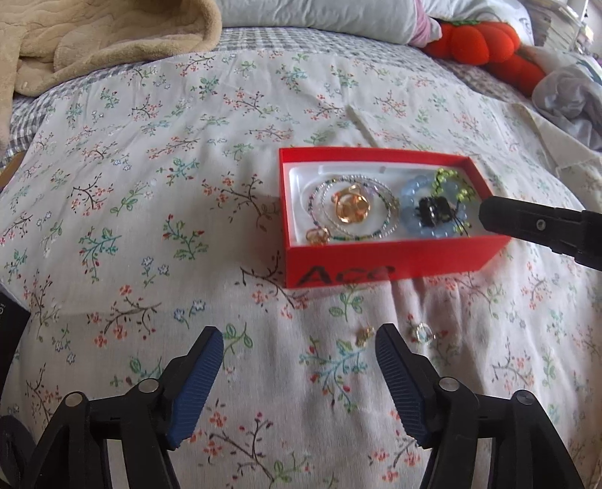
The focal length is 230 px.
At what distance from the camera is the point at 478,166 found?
306 millimetres

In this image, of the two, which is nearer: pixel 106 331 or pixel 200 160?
pixel 106 331

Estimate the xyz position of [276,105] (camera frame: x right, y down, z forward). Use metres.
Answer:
(-0.036, -0.213, 0.359)

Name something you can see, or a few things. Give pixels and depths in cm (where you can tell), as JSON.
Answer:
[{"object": "blue bead bracelet", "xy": [414, 196]}, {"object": "gold ring", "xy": [350, 205]}, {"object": "red box", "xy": [376, 263], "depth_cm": 18.5}, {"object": "silvery ring", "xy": [423, 333]}, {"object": "green bead bracelet", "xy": [452, 184]}]

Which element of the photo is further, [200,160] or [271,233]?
[200,160]

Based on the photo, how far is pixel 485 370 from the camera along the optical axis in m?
0.166

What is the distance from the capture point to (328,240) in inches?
7.30

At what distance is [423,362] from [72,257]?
0.269 meters

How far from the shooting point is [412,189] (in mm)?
209

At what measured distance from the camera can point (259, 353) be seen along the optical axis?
0.570ft

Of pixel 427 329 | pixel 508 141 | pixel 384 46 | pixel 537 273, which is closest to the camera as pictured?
pixel 427 329

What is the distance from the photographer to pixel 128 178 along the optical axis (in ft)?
0.785

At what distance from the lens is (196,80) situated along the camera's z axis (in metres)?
0.343

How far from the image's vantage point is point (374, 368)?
0.575 feet

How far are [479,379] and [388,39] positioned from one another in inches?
30.54

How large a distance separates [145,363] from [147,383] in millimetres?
107

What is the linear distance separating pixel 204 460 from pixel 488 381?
0.678ft

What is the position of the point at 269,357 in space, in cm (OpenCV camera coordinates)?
(-2.1, 6.9, 17.3)
